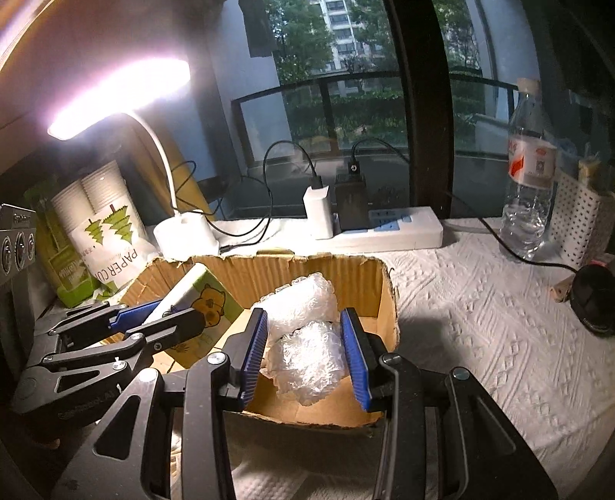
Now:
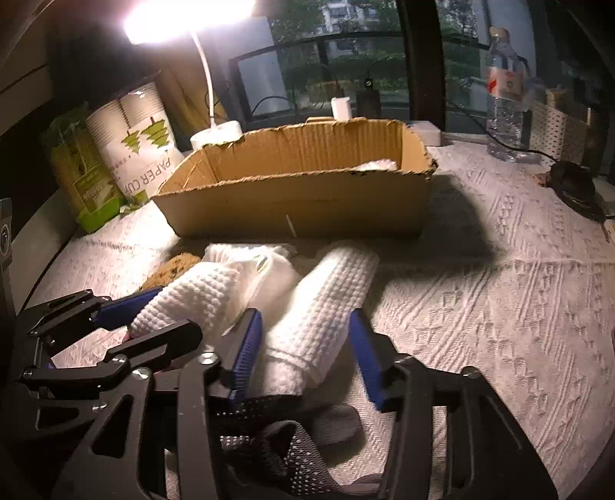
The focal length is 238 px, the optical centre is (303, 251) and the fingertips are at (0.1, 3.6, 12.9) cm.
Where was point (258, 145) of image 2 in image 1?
[207, 270]
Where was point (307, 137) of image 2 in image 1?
[258, 269]
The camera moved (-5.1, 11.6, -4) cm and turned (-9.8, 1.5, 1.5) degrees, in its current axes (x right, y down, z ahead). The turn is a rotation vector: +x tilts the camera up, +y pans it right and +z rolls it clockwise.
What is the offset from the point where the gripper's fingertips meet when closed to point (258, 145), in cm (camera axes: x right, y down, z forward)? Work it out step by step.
Same point in image 1: (207, 270)
Lens distortion: too large to triangulate
Depth by eye ~ 27.2 cm
Right of the camera ~ -5.7 cm
Down from the camera ~ -13.3 cm
From the fingertips = (right, down, depth) - fingertips = (-5.7, -13.3, 27.2) - (0.1, 3.6, 12.9) = (-5.8, -16.9, 14.3) cm
If I closed now, would that point be between the fingertips? no
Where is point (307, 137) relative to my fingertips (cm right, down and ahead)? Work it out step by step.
Same point in image 1: (258, 269)
Lens distortion: too large to triangulate
Depth by eye ~ 25.5 cm
Right of the camera ~ 0.4 cm
Down from the camera ~ -13.4 cm
From the fingertips = (right, down, depth) - fingertips = (0.4, -13.4, 25.5) - (0.1, 3.6, 12.9) = (0.3, -17.0, 12.6) cm
If I closed now, would that point be between the fingertips? no
